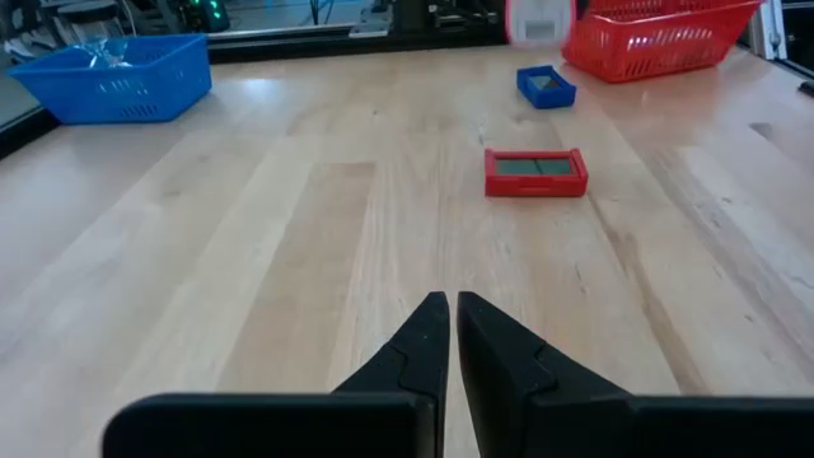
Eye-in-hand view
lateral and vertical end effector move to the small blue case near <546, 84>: 113 millimeters to the right, 55 millimeters up
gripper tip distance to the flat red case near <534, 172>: 174 millimeters
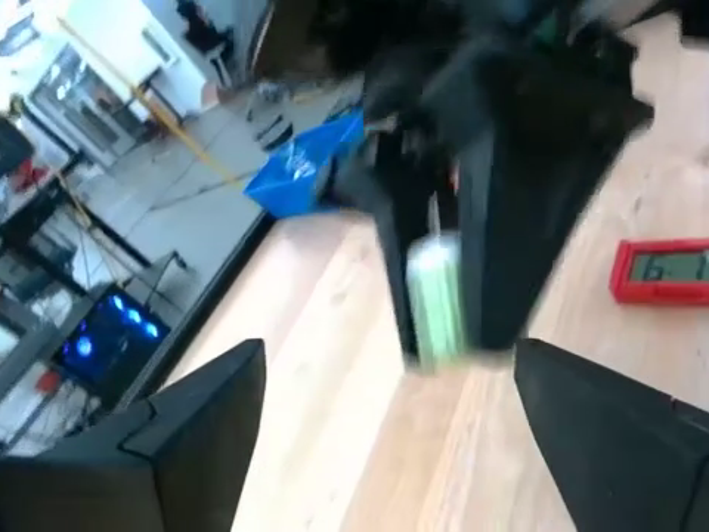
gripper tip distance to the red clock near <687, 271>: 206 millimeters
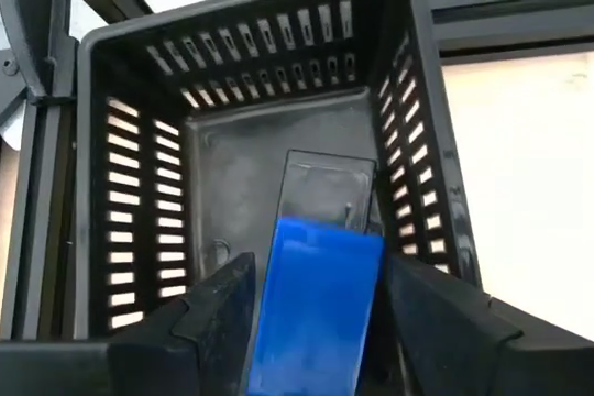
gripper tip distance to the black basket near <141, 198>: 73 millimeters
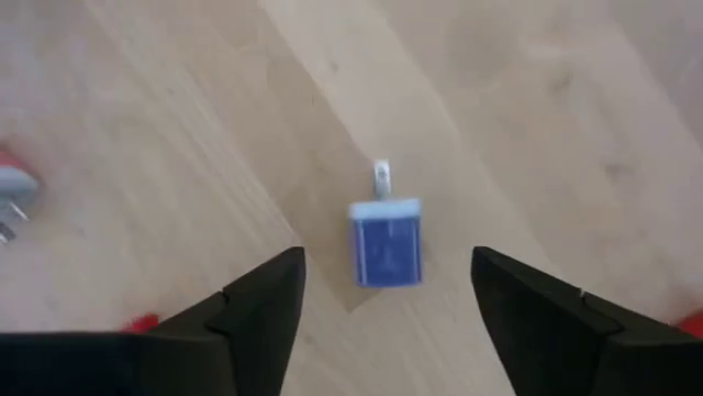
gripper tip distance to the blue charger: 32 millimeters
